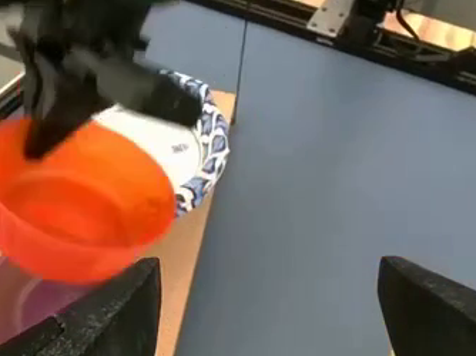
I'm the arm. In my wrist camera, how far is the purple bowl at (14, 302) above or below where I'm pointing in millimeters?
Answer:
down by 150 millimeters
